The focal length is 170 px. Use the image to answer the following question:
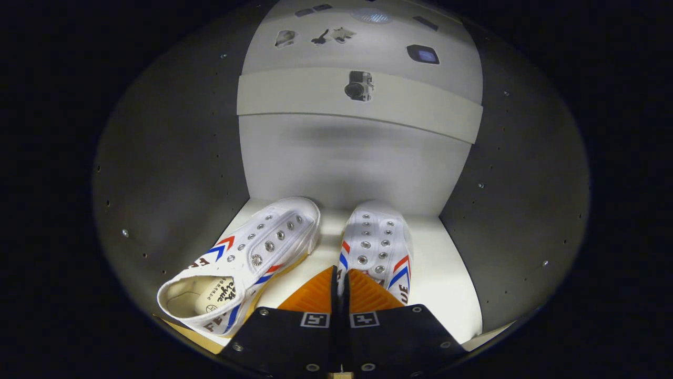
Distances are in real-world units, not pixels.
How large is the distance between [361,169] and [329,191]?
6.1 centimetres

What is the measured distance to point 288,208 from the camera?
7.63 inches

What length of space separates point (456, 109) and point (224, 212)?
1.175 feet

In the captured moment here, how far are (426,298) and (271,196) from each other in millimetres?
277

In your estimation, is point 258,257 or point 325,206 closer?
point 258,257

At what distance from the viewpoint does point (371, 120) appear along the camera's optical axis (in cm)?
18.7

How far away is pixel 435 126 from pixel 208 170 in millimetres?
288

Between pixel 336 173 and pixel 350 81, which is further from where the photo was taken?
pixel 336 173

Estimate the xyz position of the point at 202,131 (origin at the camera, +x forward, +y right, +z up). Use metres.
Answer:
(0.129, -0.153, 0.082)

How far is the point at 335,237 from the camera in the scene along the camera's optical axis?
220 millimetres

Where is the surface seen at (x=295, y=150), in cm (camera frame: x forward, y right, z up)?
(21.5, -6.1, 6.9)

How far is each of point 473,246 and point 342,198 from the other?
0.21 m

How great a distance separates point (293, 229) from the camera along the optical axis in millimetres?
163

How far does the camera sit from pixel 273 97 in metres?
0.17

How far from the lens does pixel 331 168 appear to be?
0.753 feet

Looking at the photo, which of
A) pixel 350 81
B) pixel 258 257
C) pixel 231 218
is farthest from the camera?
pixel 231 218

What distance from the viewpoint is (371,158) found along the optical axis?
0.22 meters

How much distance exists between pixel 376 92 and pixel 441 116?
0.09 metres

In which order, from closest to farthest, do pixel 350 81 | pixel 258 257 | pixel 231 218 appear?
pixel 258 257, pixel 350 81, pixel 231 218

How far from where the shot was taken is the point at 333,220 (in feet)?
0.82

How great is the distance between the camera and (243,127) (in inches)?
7.61

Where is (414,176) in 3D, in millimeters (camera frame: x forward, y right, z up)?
(229, 103, 33)

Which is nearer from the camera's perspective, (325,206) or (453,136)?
(453,136)
